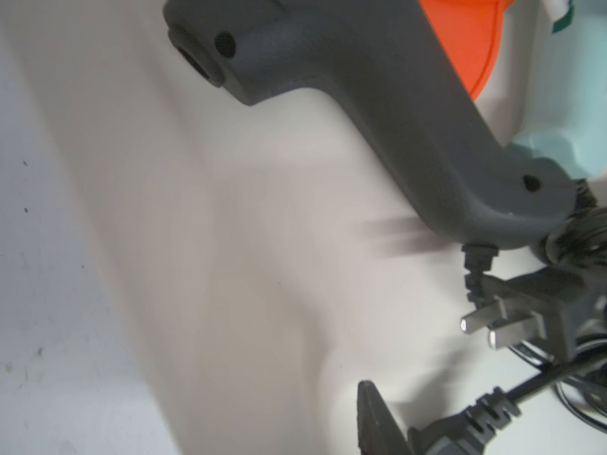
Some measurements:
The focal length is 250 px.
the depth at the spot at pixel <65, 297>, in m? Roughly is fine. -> 0.11
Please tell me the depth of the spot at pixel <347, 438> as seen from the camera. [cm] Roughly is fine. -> 11
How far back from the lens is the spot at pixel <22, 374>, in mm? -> 108
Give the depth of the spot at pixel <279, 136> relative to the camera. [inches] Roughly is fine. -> 4
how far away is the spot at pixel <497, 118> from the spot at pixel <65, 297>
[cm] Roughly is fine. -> 21
